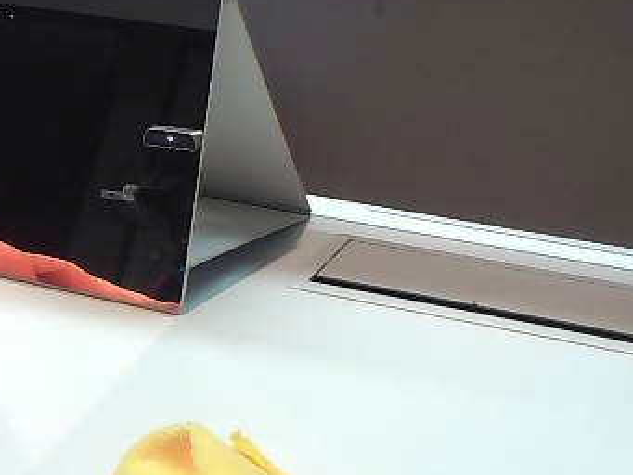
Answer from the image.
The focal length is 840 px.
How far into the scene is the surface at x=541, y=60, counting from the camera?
625 mm.
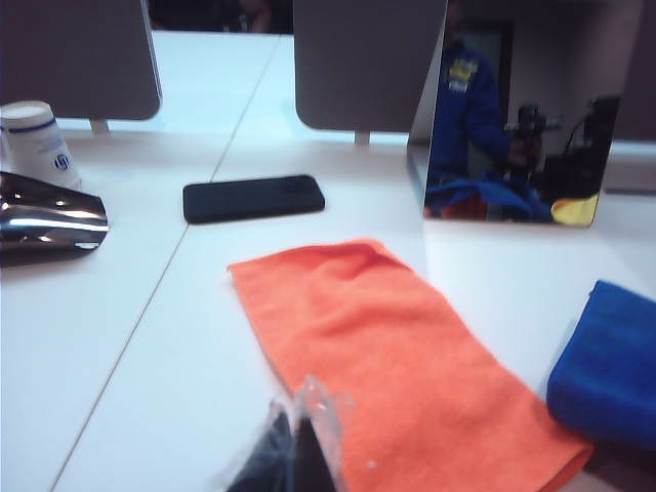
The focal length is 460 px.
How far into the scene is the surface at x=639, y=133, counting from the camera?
699 mm.
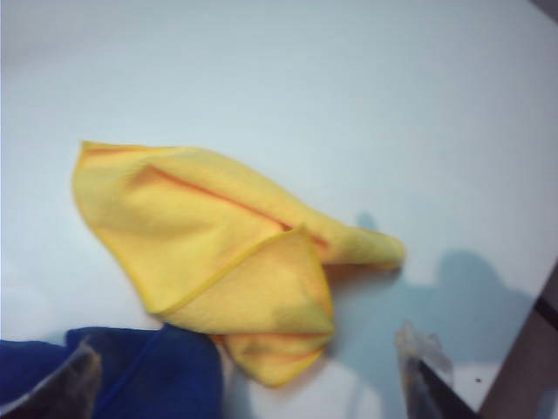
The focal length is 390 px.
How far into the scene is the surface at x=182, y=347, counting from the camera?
236 mm.
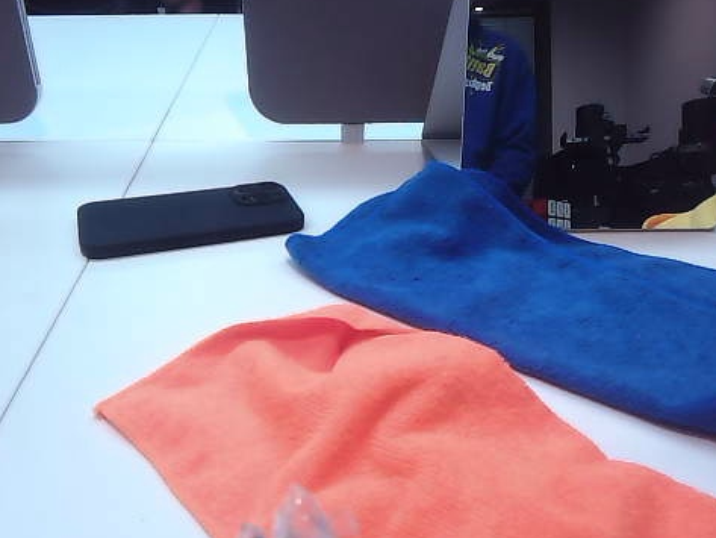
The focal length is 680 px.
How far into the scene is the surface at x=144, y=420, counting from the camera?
324 mm.
